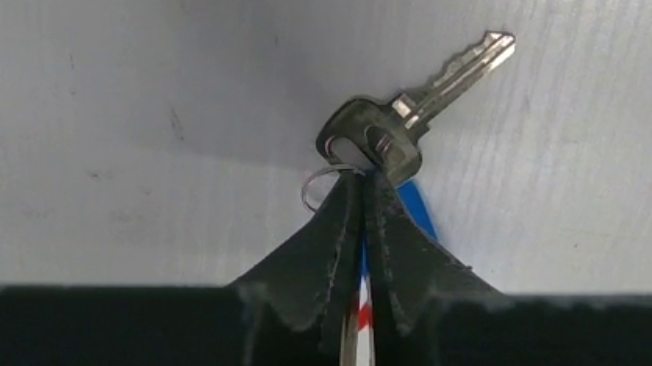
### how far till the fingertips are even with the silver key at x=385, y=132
It's 0.9 centimeters.

